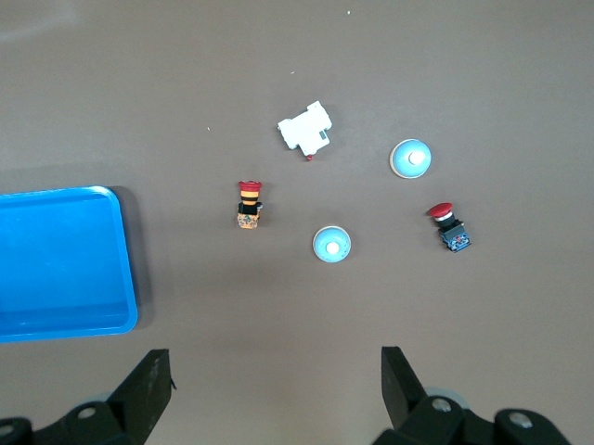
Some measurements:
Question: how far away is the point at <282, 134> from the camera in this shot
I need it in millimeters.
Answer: 597

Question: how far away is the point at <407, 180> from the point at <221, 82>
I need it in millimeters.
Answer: 349

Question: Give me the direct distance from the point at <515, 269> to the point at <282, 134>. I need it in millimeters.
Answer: 459

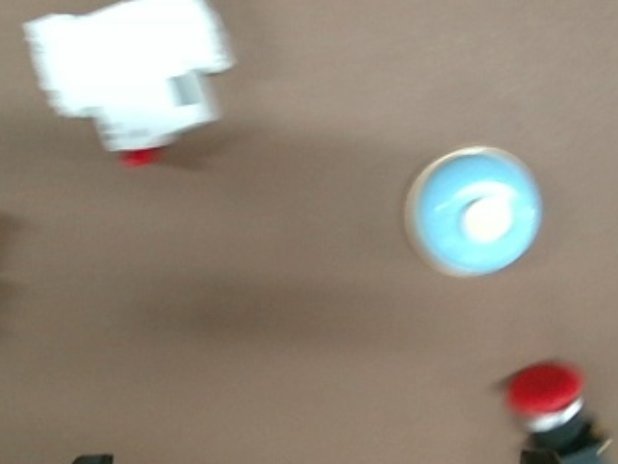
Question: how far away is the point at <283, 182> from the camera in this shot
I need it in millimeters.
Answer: 350

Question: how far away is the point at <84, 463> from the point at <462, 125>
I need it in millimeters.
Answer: 250

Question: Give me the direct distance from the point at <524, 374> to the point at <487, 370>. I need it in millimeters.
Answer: 19

